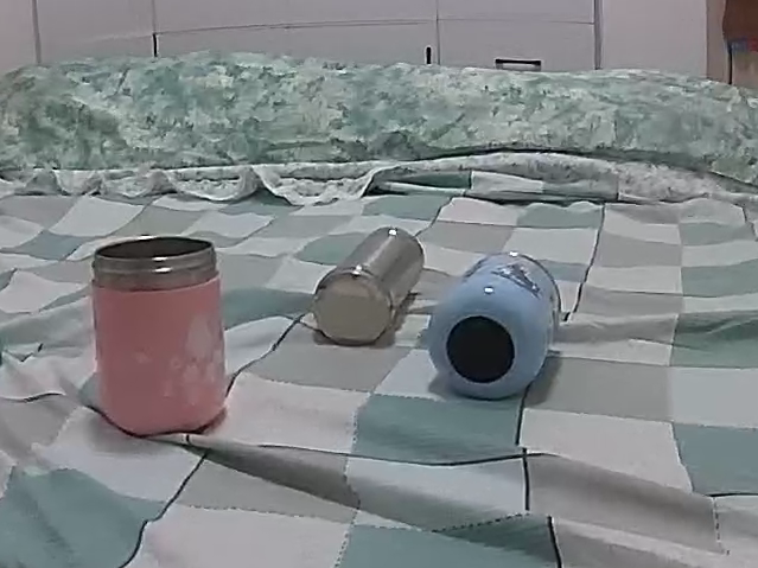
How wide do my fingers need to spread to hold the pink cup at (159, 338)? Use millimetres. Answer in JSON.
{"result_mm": 78}
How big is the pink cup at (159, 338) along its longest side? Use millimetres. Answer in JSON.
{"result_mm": 125}
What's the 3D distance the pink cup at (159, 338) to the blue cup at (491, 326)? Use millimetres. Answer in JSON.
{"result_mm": 207}
